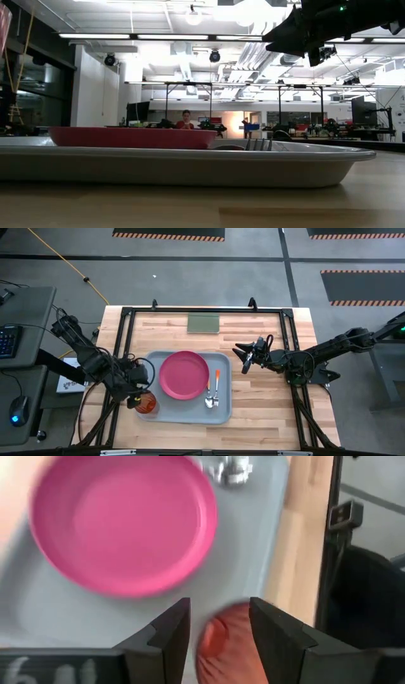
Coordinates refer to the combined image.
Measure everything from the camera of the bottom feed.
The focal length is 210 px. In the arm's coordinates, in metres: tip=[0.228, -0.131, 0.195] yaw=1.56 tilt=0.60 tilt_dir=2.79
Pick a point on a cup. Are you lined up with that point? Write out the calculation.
Cup: pixel (224, 642)
Spot straight below the gripper: (181, 613)
Offset right in the image ≈ 0.060 m
Offset up in the image ≈ -0.040 m
Image right, in the arm's axes = (cos(yaw), sin(yaw)) = (cos(1.56), sin(1.56)) = (0.011, 1.000)
Image up, in the arm's axes = (-sin(yaw), cos(yaw)) = (-1.000, 0.011)
Move = offset right × image right + offset up × image up = 0.060 × (0.011, 1.000) + (-0.040) × (-1.000, 0.011) = (0.041, 0.060) m
New position = tip + move = (0.228, -0.131) + (0.041, 0.060) = (0.269, -0.071) m
Length of the move = √(0.041² + 0.060²) = 0.073 m
Lined up (within 0.02 m)? 0.073 ≥ 0.02, so no
